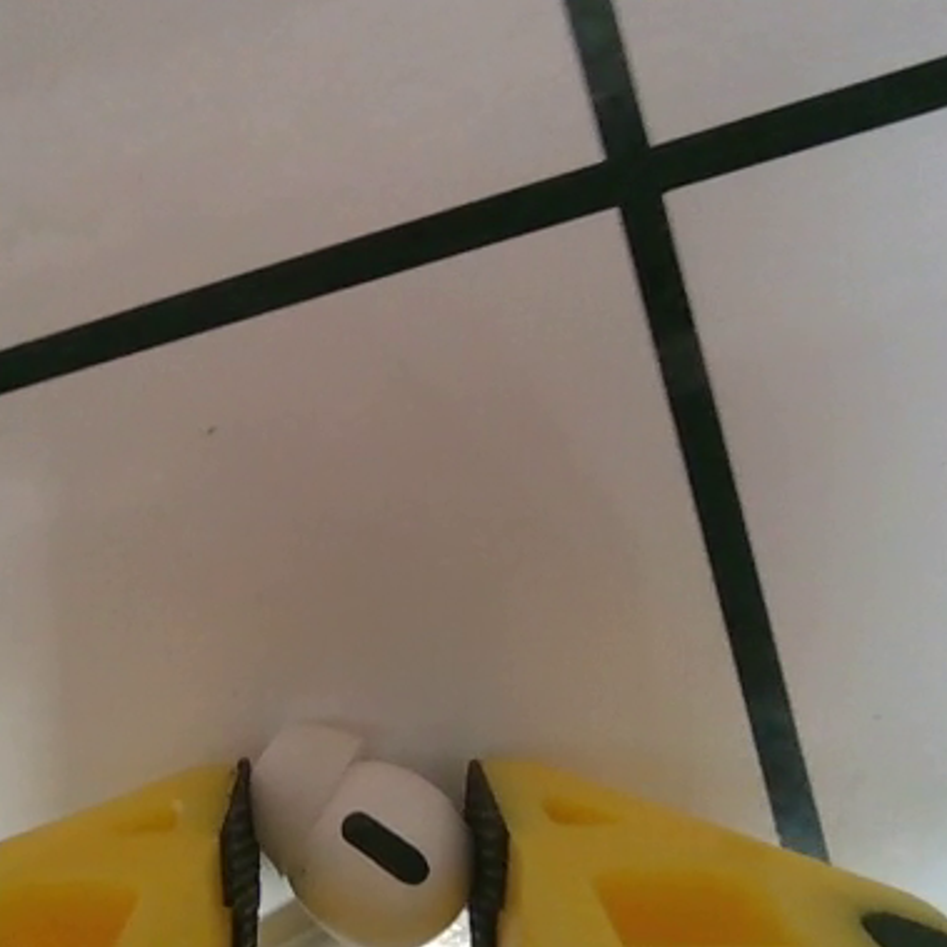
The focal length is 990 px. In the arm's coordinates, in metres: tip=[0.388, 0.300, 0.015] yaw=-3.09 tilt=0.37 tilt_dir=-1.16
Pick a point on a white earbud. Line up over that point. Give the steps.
White earbud: pixel (388, 855)
Spot straight below the gripper: (363, 816)
Error right in the image ~ 0.003 m
Error up in the image ~ 0.001 m
Image right, in the arm's axes = (cos(yaw), sin(yaw)) = (cos(-3.09), sin(-3.09)) = (-0.999, -0.052)
Image up, in the arm's axes = (-sin(yaw), cos(yaw)) = (0.052, -0.999)
Move = error right * image right + error up * image up = 0.003 * (-0.999, -0.052) + 0.001 * (0.052, -0.999) = (-0.003, -0.001) m
New position = tip + move = (0.388, 0.300) + (-0.003, -0.001) = (0.385, 0.299) m
Distance to move = sqrt((-0.003)**2 + (-0.001)**2) = 0.003 m
Already lined up (within 0.02 m)? 0.003 < 0.02, so yes
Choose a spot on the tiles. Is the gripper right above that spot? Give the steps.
Tiles: pixel (293, 418)
Spot straight below the gripper: (363, 816)
Error right in the image ~ -0.006 m
Error up in the image ~ 0.038 m
Image right, in the arm's axes = (cos(yaw), sin(yaw)) = (cos(-3.09), sin(-3.09)) = (-0.999, -0.052)
Image up, in the arm's axes = (-sin(yaw), cos(yaw)) = (0.052, -0.999)
Move = error right * image right + error up * image up = -0.006 * (-0.999, -0.052) + 0.038 * (0.052, -0.999) = (0.008, -0.038) m
New position = tip + move = (0.388, 0.300) + (0.008, -0.038) = (0.396, 0.262) m
Distance to move = sqrt(0.008**2 + (-0.038)**2) = 0.039 m
Lined up (within 0.02 m)? 0.039 >= 0.02, so no
